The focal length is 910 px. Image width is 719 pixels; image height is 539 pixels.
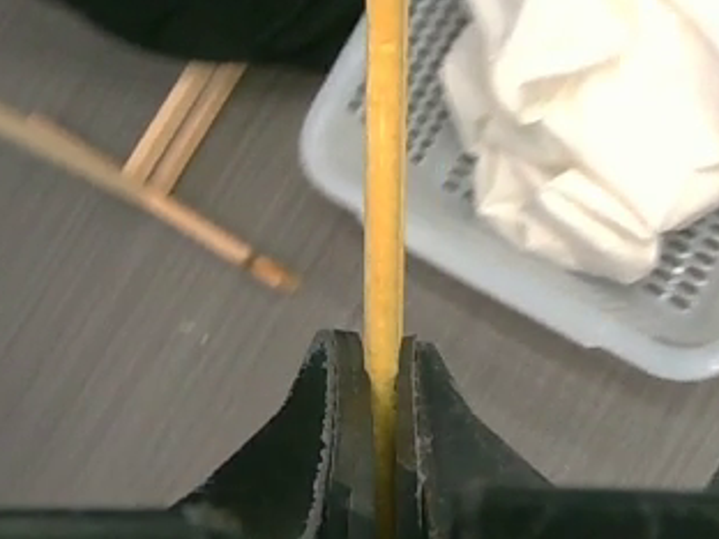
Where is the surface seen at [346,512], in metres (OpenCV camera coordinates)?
(-0.001, 0.021, 0.078)

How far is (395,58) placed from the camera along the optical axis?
0.118 meters

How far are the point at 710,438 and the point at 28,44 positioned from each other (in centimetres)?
60.5

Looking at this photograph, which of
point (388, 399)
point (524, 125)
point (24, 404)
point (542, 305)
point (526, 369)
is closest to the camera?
point (388, 399)

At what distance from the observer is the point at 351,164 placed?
504mm

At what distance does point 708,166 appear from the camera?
454mm

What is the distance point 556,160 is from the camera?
0.476 m

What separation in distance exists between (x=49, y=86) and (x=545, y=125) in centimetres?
44.4

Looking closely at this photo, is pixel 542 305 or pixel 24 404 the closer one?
pixel 542 305

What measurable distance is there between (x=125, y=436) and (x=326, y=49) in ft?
0.972

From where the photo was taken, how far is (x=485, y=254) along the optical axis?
45.6cm

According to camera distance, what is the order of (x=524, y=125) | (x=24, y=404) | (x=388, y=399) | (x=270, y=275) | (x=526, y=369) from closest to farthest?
(x=388, y=399) → (x=524, y=125) → (x=526, y=369) → (x=270, y=275) → (x=24, y=404)

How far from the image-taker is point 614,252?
471 millimetres

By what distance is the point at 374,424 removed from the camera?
10.3 cm

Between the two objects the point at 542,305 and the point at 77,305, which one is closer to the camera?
the point at 542,305

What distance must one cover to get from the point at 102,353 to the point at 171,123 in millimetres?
170

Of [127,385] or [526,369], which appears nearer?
[526,369]

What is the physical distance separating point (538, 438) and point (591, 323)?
4.99 inches

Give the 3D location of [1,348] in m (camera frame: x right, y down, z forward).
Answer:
(-0.268, 0.059, 0.691)

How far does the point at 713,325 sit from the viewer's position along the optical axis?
1.408 ft

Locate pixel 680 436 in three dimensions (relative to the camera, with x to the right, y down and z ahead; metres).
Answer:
(0.177, 0.092, 0.493)

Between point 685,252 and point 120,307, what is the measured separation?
1.270ft

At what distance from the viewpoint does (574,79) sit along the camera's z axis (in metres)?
0.450
